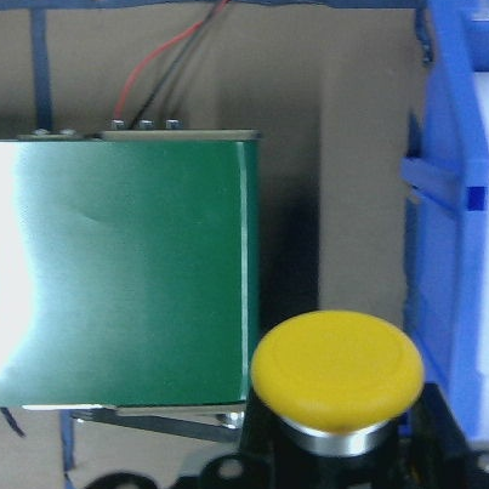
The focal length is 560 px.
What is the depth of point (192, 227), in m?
0.305
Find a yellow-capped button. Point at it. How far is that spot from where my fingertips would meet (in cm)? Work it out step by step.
Where the fingertips would meet: pixel (343, 418), depth ≈ 16.0 cm
Yellow-capped button: pixel (336, 371), depth ≈ 13.4 cm
Ahead = object depth − fingertip depth = 13.4 − 16.0 = -2.6 cm
Right of the fingertips ≈ -0.4 cm
Down from the fingertips ≈ -2.0 cm
Distance = √(ahead² + right² + down²) = √((-2.6)² + (-0.4)² + (-2.0)²) = 3.3 cm
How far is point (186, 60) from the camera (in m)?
0.356
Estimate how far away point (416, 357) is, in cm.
14.0
